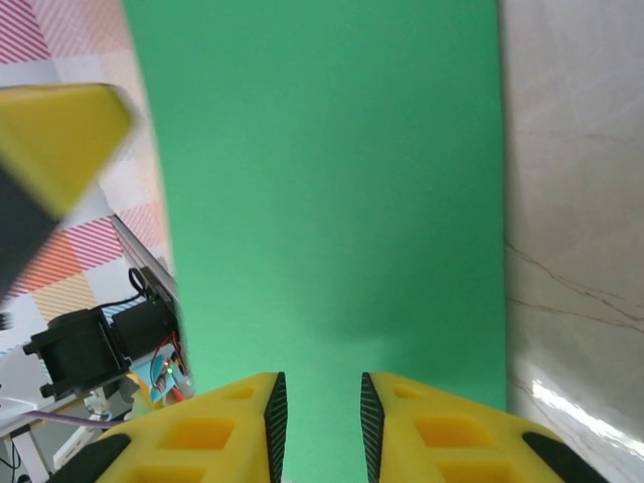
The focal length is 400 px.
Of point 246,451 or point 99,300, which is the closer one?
point 246,451

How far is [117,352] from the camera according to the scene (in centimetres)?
45.4

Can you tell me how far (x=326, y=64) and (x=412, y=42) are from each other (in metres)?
0.018

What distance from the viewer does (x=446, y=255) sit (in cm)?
8.9

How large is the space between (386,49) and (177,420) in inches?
3.12

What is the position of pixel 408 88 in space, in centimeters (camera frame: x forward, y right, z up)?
(7.9, 1.8, 3.1)

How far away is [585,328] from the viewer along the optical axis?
7.9 cm

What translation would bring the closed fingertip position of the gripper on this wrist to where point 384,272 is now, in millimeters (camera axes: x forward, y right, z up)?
(2, 15, 28)

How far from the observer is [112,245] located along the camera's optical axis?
73.9cm

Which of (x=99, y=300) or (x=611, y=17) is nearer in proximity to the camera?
(x=611, y=17)

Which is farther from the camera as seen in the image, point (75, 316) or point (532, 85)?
point (75, 316)

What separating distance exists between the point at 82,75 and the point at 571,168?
1.611 feet

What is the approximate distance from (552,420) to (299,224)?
0.077 metres

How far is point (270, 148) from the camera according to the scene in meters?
0.092

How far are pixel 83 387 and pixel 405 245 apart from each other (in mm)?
447

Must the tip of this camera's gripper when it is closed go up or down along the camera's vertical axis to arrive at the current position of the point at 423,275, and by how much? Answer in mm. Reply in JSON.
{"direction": "up", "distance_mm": 28}

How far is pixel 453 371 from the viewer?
3.87 inches

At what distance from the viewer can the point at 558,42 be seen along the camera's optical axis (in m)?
0.064

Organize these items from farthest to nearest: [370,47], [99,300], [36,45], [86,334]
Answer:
[99,300] → [36,45] → [86,334] → [370,47]

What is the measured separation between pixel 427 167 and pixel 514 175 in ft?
0.056

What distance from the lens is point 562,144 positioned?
70 millimetres

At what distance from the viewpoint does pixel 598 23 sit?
60mm

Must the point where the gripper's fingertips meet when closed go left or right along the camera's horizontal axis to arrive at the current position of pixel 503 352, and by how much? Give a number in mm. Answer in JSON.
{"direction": "right", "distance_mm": 43}

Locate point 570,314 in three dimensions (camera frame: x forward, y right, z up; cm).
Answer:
(8.0, 5.2, -1.5)

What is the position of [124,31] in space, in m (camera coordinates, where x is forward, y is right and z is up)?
(0.245, -0.121, 0.132)

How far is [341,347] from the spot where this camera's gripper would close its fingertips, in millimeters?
15

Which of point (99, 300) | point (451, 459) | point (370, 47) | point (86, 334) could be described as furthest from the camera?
point (99, 300)
